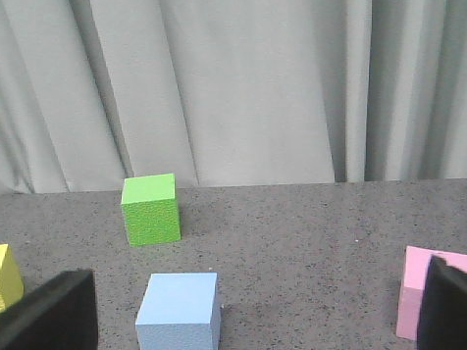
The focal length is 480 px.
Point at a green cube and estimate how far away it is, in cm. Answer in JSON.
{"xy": [149, 196], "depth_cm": 55.3}
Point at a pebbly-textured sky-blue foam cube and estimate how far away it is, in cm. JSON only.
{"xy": [178, 324], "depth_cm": 38.2}
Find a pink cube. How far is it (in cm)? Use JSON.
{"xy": [417, 257], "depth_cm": 44.2}
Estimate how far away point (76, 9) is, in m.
0.598
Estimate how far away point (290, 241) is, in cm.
57.0
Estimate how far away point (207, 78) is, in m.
0.634
